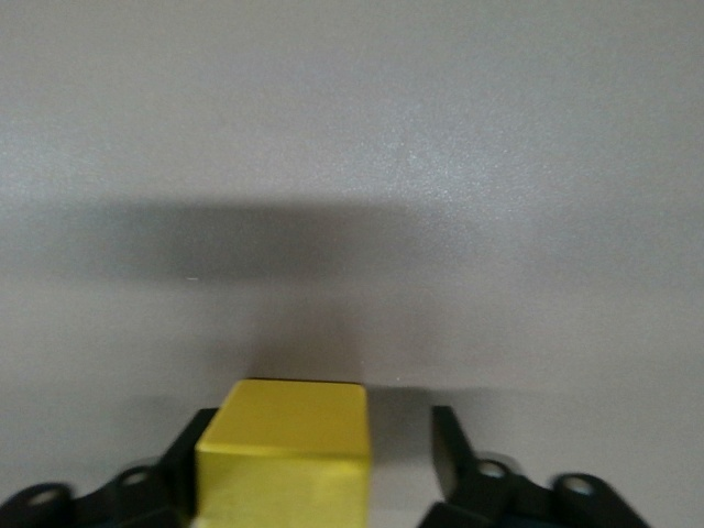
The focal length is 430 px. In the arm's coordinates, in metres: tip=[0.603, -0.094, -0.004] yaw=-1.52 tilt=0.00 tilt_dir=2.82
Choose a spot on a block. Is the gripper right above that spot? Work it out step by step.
Block: pixel (288, 440)
Going straight down, the gripper lands at: (326, 420)
Offset right in the picture: about -0.007 m
Offset up in the picture: about 0.016 m, ignoring height (the point only appears below the landing spot because of the viewpoint)
Picture right, in the arm's axes = (cos(yaw), sin(yaw)) = (cos(-1.52), sin(-1.52)) = (0.051, -0.999)
Picture up, in the arm's axes = (-sin(yaw), cos(yaw)) = (0.999, 0.051)
Move = offset right * picture right + offset up * picture up = -0.007 * (0.051, -0.999) + 0.016 * (0.999, 0.051) = (0.016, 0.008) m
Target = tip + move = (0.603, -0.094) + (0.016, 0.008) = (0.619, -0.086) m
Length of the move = sqrt(0.016^2 + 0.008^2) = 0.018 m
Lined up (within 0.02 m)? 0.018 < 0.02, so yes
